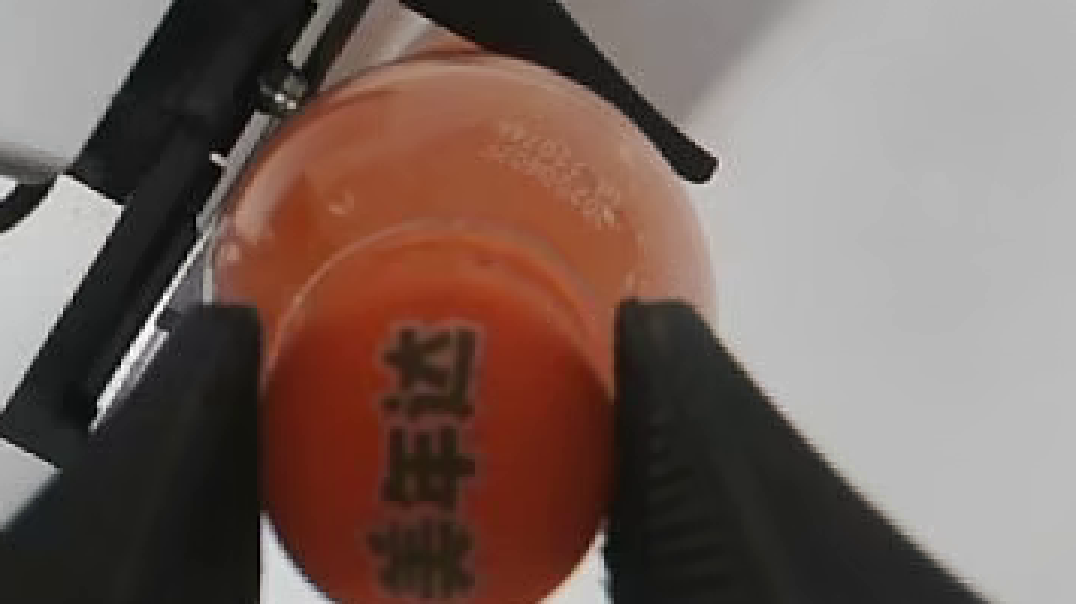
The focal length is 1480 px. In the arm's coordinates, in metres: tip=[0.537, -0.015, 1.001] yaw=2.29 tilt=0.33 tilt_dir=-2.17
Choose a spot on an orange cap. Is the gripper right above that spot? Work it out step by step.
Orange cap: at (433, 391)
Going straight down, the gripper lands at: (443, 418)
Error right in the picture ≈ 0.000 m
Error up in the picture ≈ 0.006 m
Picture right, in the arm's axes = (cos(yaw), sin(yaw)) = (cos(2.29), sin(2.29)) = (-0.659, 0.752)
Picture up, in the arm's axes = (-sin(yaw), cos(yaw)) = (-0.752, -0.659)
Move = error right × picture right + error up × picture up = 0.000 × (-0.659, 0.752) + 0.006 × (-0.752, -0.659) = (-0.005, -0.004) m
Target = tip + move = (0.537, -0.015) + (-0.005, -0.004) = (0.532, -0.019) m
Distance to move = √((-0.005)² + (-0.004)²) = 0.006 m
Lined up (within 0.02 m)? 0.006 < 0.02, so yes
